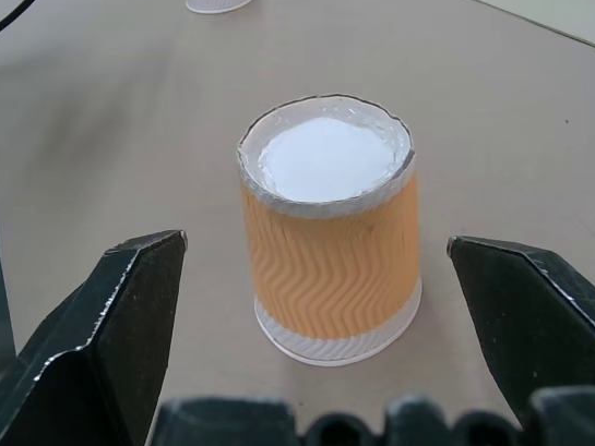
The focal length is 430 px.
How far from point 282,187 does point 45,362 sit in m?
0.082

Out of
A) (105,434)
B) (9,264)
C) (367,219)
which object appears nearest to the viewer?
(105,434)

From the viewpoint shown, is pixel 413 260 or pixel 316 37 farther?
pixel 316 37

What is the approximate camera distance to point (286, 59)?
331mm

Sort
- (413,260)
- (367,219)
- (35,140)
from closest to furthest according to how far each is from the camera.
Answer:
1. (367,219)
2. (413,260)
3. (35,140)

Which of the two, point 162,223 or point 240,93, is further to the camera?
point 240,93

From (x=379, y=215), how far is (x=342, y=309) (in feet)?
0.133

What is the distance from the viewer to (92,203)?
246 mm

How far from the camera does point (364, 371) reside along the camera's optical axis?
6.64 inches

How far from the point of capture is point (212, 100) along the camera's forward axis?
0.996ft

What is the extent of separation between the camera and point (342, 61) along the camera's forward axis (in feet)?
1.046

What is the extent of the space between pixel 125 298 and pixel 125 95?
0.968 feet

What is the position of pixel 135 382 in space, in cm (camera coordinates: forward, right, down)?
(6.7, -2.6, 2.5)

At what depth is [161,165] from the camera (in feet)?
0.862

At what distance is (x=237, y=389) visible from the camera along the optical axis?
16.8 centimetres

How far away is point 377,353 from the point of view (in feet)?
0.567

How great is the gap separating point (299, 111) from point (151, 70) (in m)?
0.242

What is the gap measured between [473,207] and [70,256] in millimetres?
207

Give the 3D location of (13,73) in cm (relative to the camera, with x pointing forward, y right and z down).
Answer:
(35.8, -24.2, -12.8)

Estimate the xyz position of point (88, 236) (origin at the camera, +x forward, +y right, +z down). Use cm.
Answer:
(23.1, -11.3, 0.7)

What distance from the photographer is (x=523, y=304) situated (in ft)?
0.249

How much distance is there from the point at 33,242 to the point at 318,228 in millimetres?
184
